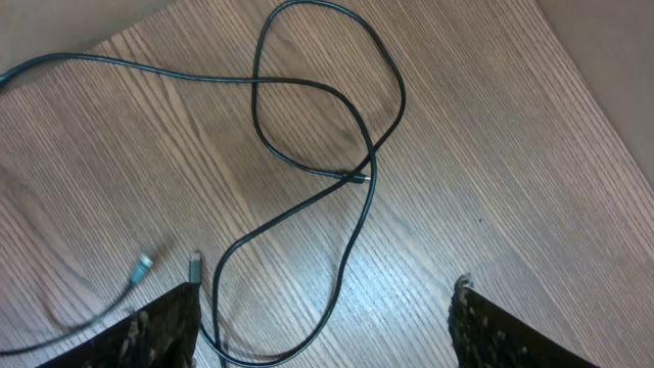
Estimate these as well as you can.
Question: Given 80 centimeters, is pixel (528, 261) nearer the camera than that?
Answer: Yes

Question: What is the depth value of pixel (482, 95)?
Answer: 35.2 centimeters

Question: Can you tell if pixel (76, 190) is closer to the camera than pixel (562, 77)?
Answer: Yes

